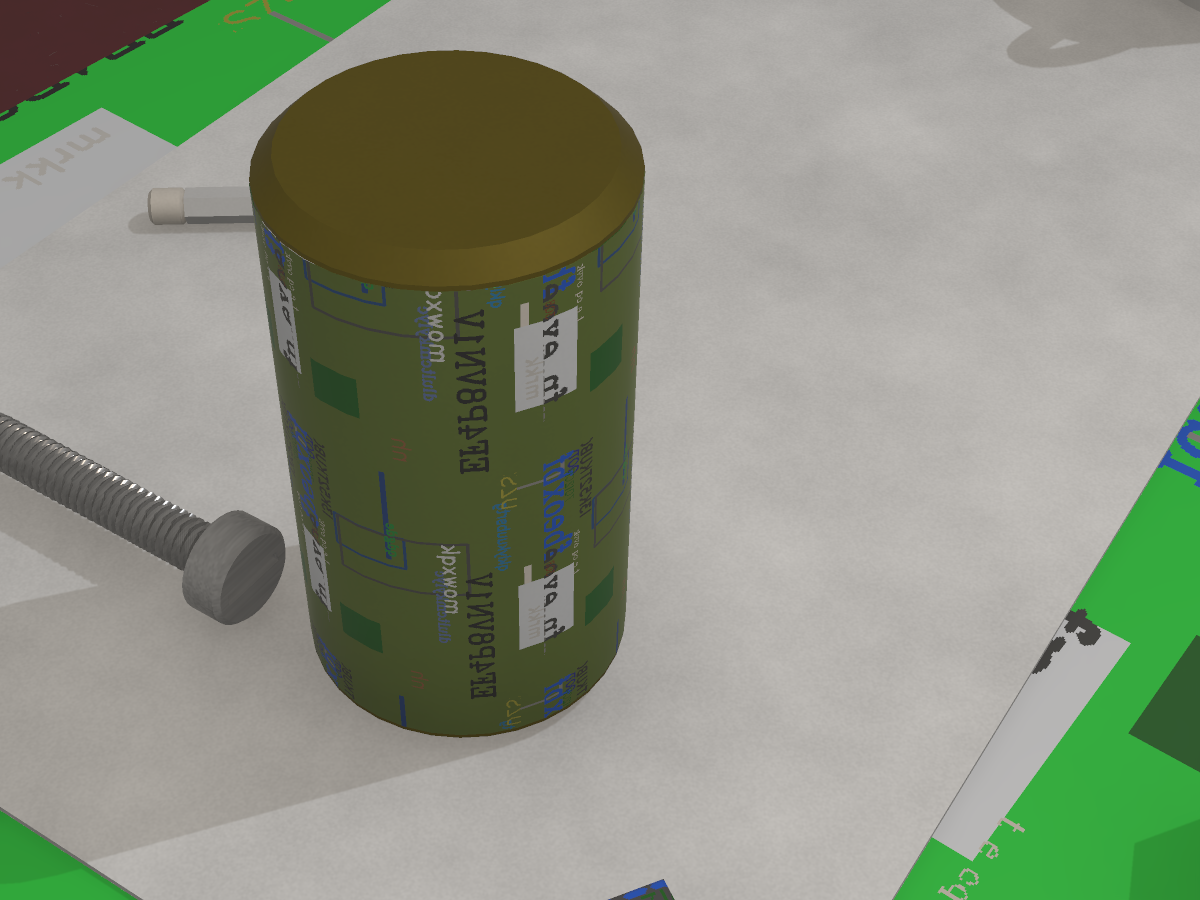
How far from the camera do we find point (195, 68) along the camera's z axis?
542mm

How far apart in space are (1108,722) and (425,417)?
16.4cm

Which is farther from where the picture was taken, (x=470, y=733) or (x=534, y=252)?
(x=470, y=733)

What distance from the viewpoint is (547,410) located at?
0.304 m

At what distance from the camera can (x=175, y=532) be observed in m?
0.381

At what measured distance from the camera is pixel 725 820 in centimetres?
35.0

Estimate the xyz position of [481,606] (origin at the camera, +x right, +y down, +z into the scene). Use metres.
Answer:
(-0.022, 0.029, 0.332)

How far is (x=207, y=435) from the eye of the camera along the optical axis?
0.425m

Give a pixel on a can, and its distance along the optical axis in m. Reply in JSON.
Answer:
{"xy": [456, 379], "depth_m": 0.293}

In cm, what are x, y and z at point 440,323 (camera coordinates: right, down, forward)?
(-2.5, -2.0, 28.4)

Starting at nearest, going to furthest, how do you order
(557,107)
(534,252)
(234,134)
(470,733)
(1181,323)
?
(534,252) → (557,107) → (470,733) → (1181,323) → (234,134)

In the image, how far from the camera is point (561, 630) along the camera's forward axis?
346mm

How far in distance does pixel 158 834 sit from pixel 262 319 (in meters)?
0.154

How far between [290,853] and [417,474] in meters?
0.085

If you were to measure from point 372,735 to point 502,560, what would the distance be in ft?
0.200

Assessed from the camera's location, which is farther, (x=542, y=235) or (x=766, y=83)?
(x=766, y=83)

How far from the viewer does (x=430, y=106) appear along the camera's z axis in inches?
12.13

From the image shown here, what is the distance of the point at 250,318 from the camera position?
17.97 inches
